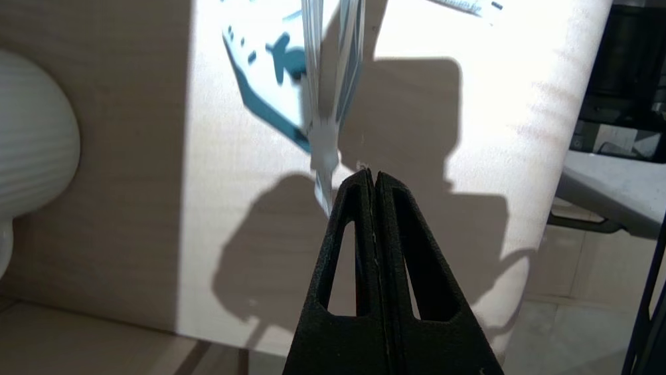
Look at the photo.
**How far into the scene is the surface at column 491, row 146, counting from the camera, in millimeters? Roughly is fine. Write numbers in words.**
two hundred nineteen millimetres

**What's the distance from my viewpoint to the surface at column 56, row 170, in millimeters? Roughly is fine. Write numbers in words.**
two hundred thirty millimetres

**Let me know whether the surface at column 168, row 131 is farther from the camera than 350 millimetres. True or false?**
false

